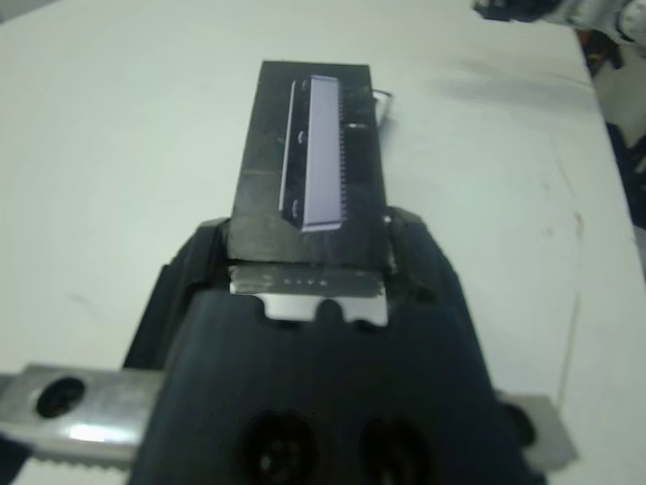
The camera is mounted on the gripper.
(1) Can you estimate how far the lid at column 311, row 152 is from pixel column 626, row 406 (meters)?
Solution: 0.199 meters
(2) Estimate depth: the lid at column 311, row 152. Use meters.
Solution: 0.118 meters
(3) How far is pixel column 416, row 112 located from pixel column 354, row 23 (meters)?
Solution: 0.233 meters
(4) Need to know how much deeper pixel column 416, row 112 is than pixel column 343, row 229. Use meters.
Solution: 0.193 meters
(5) Guess how far pixel column 626, row 406 is from the lens. Use meters.
Solution: 0.141 meters
(6) Pixel column 373, row 45 vs pixel column 36, row 342: is the first one nearer the camera? True or false?
Solution: False
